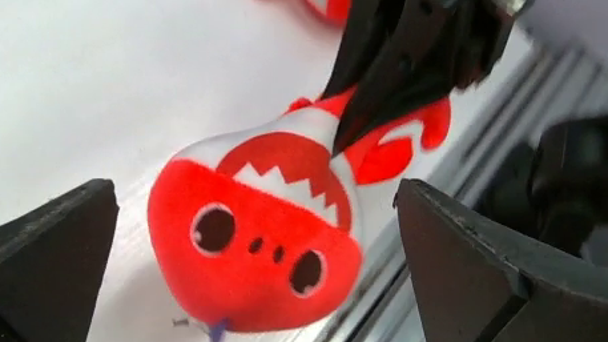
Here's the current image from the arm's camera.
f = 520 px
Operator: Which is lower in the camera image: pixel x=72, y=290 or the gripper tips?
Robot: pixel x=72, y=290
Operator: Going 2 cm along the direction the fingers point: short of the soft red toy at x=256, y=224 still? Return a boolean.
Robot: true
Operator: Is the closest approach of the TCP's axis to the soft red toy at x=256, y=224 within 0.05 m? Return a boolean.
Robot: false
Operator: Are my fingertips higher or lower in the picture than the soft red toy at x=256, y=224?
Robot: higher
